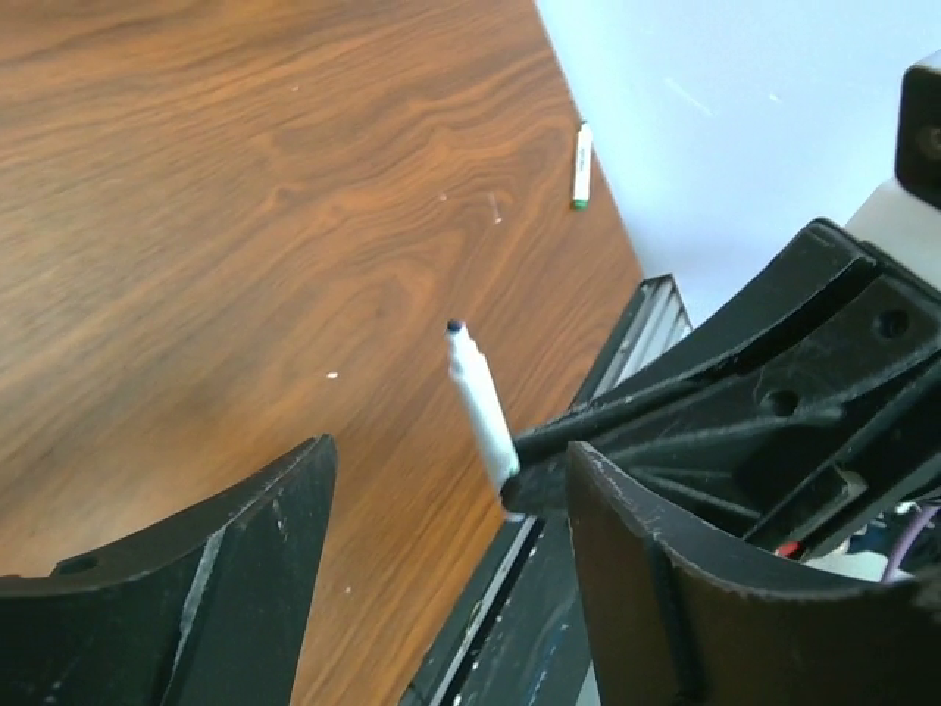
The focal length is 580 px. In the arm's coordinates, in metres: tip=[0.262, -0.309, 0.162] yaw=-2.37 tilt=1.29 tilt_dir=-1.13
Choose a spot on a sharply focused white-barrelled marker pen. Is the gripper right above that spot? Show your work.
Sharply focused white-barrelled marker pen: pixel (472, 375)
Spot straight below the gripper: (191, 482)
Offset right in the picture ≈ -0.007 m (as if seen from straight overhead; perspective puts the point's pixel right of the landing spot)
Offset up in the picture ≈ 0.016 m
Picture right, in the arm's axes = (cos(yaw), sin(yaw)) = (cos(-2.37), sin(-2.37)) = (-0.717, -0.697)
Picture up, in the arm's axes = (-sin(yaw), cos(yaw)) = (0.697, -0.717)
Move = offset right * picture right + offset up * picture up = -0.007 * (-0.717, -0.697) + 0.016 * (0.697, -0.717) = (0.016, -0.007) m
Goal = tip + move = (0.262, -0.309) + (0.016, -0.007) = (0.278, -0.316) m
Distance to move = sqrt(0.016^2 + (-0.007)^2) = 0.017 m
Lined up (within 0.02 m)? 0.017 < 0.02, so yes
